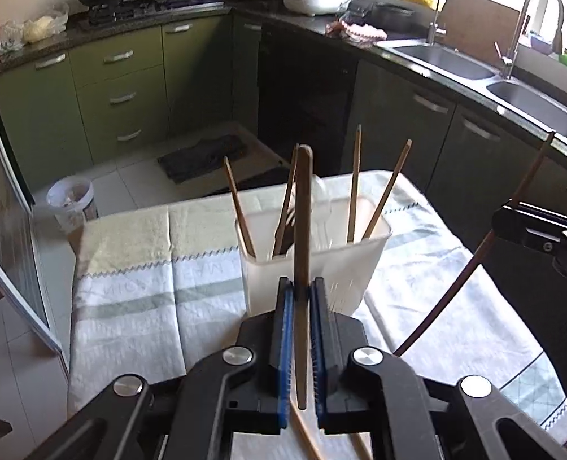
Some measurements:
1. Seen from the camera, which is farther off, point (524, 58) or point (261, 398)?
Looks like point (524, 58).
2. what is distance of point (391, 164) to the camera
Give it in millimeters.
It's about 1188 mm away.
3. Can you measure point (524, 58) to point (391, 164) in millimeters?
About 748 mm, straight-line.
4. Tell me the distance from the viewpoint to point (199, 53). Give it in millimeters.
That's 1595 mm.
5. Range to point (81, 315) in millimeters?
About 398 mm from the camera.
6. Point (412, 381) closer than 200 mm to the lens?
yes
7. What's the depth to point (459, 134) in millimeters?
900 mm.
